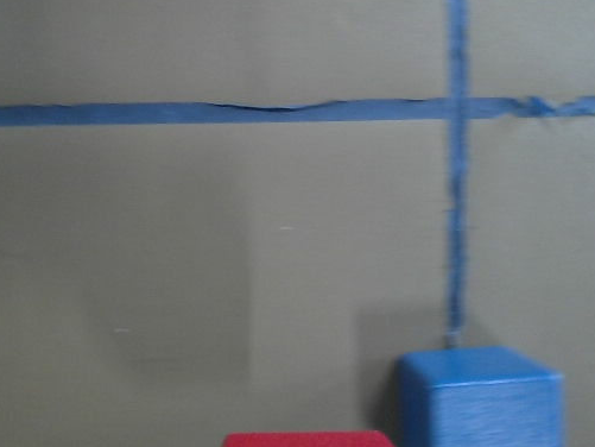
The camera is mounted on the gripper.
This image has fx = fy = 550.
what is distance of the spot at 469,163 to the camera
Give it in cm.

26.4 centimetres

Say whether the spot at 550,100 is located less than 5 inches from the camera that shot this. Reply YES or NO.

NO

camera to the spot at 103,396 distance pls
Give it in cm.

25.1 centimetres

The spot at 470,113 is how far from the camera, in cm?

26.4 centimetres

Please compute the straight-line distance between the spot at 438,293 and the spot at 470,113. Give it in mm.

86 millimetres

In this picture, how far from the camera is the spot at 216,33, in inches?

10.0 inches

